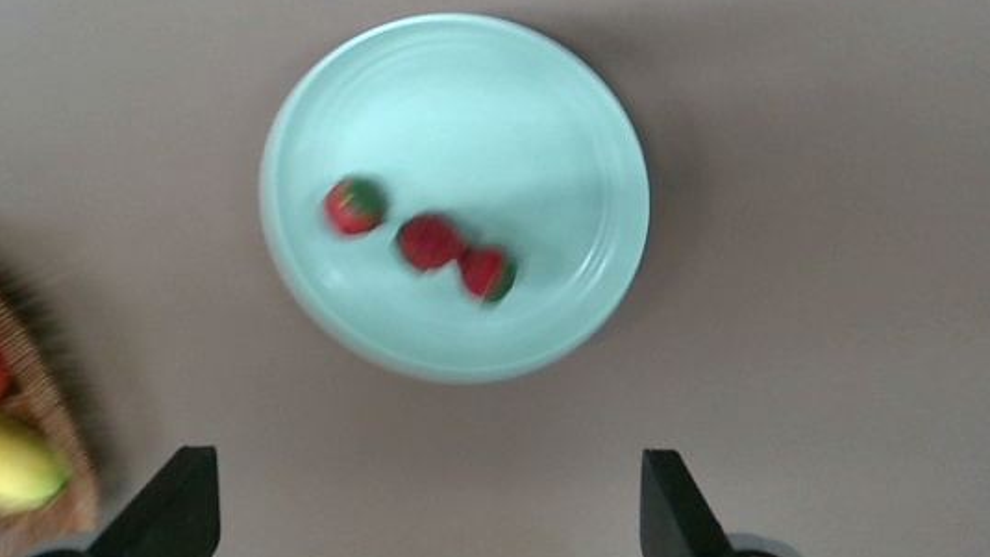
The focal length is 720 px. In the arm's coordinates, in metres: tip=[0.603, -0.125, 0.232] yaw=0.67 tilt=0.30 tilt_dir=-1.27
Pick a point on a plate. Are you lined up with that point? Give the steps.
Plate: pixel (482, 124)
Going straight down, the gripper lands at: (505, 150)
Gap right in the picture: about -0.013 m
Gap up in the picture: about 0.014 m
Picture right, in the arm's axes = (cos(yaw), sin(yaw)) = (cos(0.67), sin(0.67)) = (0.784, 0.621)
Picture up, in the arm's axes = (-sin(yaw), cos(yaw)) = (-0.621, 0.784)
Move = gap right * picture right + gap up * picture up = -0.013 * (0.784, 0.621) + 0.014 * (-0.621, 0.784) = (-0.019, 0.003) m
Goal = tip + move = (0.603, -0.125) + (-0.019, 0.003) = (0.584, -0.122) m
Length of the move = sqrt((-0.019)^2 + 0.003^2) = 0.019 m
Lined up (within 0.02 m)? 0.019 < 0.02, so yes
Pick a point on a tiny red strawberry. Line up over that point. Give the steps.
Tiny red strawberry: pixel (354, 204)
Going straight down, the gripper lands at: (505, 150)
Gap right in the picture: about -0.079 m
Gap up in the picture: about -0.024 m
Picture right, in the arm's axes = (cos(yaw), sin(yaw)) = (cos(0.67), sin(0.67)) = (0.784, 0.621)
Picture up, in the arm's axes = (-sin(yaw), cos(yaw)) = (-0.621, 0.784)
Move = gap right * picture right + gap up * picture up = -0.079 * (0.784, 0.621) + (-0.024) * (-0.621, 0.784) = (-0.047, -0.068) m
Goal = tip + move = (0.603, -0.125) + (-0.047, -0.068) = (0.556, -0.193) m
Length of the move = sqrt((-0.047)^2 + (-0.068)^2) = 0.083 m
Lined up to begin with (within 0.02 m)? 0.083 >= 0.02, so no
